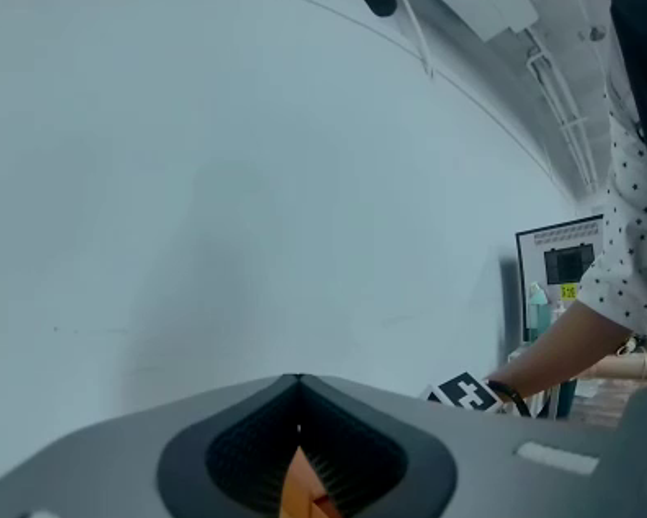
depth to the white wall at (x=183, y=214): 414 millimeters
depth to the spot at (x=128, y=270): 351 millimeters
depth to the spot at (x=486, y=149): 1214 millimeters
